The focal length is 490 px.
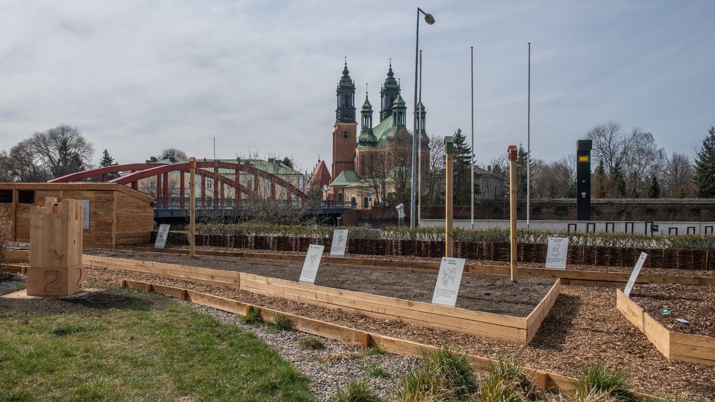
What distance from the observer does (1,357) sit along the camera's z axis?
15.6ft

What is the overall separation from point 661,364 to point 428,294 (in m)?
3.44

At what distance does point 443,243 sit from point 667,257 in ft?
16.9

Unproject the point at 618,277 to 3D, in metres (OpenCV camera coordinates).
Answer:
(4.85, 1.43, 9.09)

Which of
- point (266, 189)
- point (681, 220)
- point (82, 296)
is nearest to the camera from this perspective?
point (82, 296)

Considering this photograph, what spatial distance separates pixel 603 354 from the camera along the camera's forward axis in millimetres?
5223

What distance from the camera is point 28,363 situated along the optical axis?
4.64m

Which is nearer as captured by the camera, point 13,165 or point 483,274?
point 483,274

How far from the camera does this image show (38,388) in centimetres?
415

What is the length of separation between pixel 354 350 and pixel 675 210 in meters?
36.4

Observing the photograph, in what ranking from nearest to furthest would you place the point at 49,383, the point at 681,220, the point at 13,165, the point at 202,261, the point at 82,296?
the point at 49,383 < the point at 82,296 < the point at 202,261 < the point at 681,220 < the point at 13,165

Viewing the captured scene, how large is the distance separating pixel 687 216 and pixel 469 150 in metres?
20.8

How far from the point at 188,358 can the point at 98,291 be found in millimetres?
4291

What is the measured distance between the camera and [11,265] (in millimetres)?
11281

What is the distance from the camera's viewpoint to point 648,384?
4.29 metres

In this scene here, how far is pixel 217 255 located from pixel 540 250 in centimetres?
873

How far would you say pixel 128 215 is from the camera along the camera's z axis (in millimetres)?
16766

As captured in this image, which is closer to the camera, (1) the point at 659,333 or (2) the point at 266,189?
(1) the point at 659,333

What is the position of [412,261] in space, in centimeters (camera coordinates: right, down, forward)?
(127, 139, 1123)

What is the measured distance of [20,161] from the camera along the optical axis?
52.6m

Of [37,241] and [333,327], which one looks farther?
[37,241]

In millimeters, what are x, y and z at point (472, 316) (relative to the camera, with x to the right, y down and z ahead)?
(1387, 1396, 5895)

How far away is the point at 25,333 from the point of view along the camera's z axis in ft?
18.5
